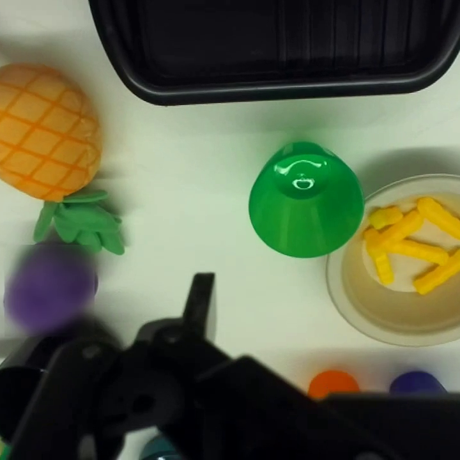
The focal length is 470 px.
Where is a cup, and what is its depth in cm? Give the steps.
Pixel: (306, 208)
Edges: (276, 251), (337, 156)
Size in pixels = sqrt((337 - 276)^2 + (251 - 156)^2) = 113 px
Real size: about 8.1 cm
Distance from the camera = focal length * real size / size in pixels = 470 * 8.1 / 113 = 33.7 cm
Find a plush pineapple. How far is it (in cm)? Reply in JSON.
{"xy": [37, 131], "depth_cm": 31.7}
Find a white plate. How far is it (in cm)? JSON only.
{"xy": [424, 333], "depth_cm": 41.8}
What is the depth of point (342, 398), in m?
0.097
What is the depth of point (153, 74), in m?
0.349
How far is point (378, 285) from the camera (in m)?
0.430
